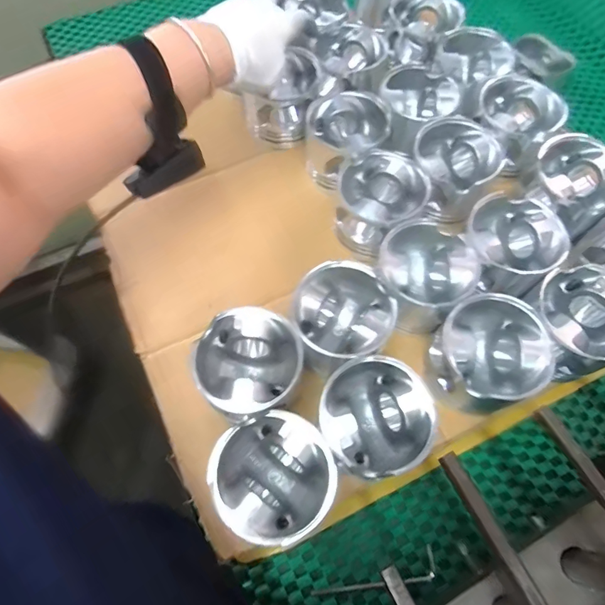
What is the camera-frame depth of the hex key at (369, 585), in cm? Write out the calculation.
Opposite edges: (310, 595), (432, 547)
Actual size parallel to the image plane ≈ 12.6 cm
Apparent size = sqrt((432 - 310)^2 + (595 - 547)^2) = 131 px
Focal length ≈ 430 px
Distance from the camera = focal length * actual size / apparent size = 430 * 12.6 / 131 = 41.4 cm
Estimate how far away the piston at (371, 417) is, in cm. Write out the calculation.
Opposite edges: (376, 355), (376, 480)
Actual size parallel to the image plane ≈ 10.2 cm
Apparent size = 480 - 355 = 125 px
Distance from the camera = focal length * actual size / apparent size = 430 * 10.2 / 125 = 35.1 cm
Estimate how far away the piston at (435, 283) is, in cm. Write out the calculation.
Opposite edges: (422, 220), (422, 333)
Actual size parallel to the image plane ≈ 11.0 cm
Apparent size = 333 - 220 = 113 px
Distance from the camera = focal length * actual size / apparent size = 430 * 11.0 / 113 = 41.9 cm
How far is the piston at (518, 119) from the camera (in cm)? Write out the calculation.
Opposite edges: (488, 80), (536, 140)
Actual size parallel to the image plane ≈ 8.8 cm
Apparent size = sqrt((536 - 488)^2 + (140 - 80)^2) = 77 px
Distance from the camera = focal length * actual size / apparent size = 430 * 8.8 / 77 = 49.1 cm
